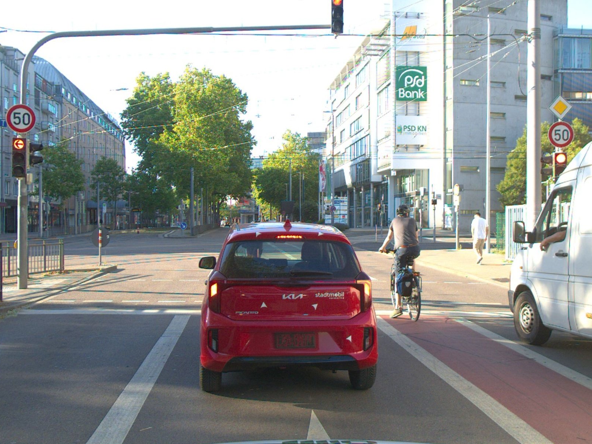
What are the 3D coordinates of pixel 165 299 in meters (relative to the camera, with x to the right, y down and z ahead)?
(-2.53, 1.42, 11.61)

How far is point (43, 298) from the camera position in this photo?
454 inches

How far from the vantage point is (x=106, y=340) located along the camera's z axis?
7648mm

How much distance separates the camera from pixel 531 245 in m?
7.88

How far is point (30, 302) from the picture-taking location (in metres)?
10.8

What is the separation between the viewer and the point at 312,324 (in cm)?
507

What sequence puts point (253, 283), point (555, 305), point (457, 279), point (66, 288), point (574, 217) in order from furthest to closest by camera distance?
point (457, 279) > point (66, 288) > point (555, 305) > point (574, 217) > point (253, 283)

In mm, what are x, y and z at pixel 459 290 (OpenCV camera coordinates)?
(3762, 1506, 13772)

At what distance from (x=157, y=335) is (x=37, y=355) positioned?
5.42 ft

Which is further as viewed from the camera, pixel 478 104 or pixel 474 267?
pixel 478 104

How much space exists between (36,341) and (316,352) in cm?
425

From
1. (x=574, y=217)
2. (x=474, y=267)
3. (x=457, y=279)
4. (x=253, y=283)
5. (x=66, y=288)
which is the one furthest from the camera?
(x=474, y=267)

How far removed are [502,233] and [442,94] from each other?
40.4m

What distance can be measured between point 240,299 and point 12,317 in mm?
5820

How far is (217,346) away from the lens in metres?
4.98

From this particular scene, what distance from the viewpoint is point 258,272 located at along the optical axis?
16.9 ft

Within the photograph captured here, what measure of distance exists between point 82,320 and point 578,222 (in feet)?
23.1

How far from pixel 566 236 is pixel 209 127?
58.1 metres

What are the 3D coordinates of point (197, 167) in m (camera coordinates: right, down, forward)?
(-10.41, -5.46, 63.36)

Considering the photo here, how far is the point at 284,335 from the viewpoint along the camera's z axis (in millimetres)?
5090

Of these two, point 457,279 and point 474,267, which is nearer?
point 457,279

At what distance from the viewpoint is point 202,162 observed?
6940cm

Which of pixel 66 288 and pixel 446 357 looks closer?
pixel 446 357
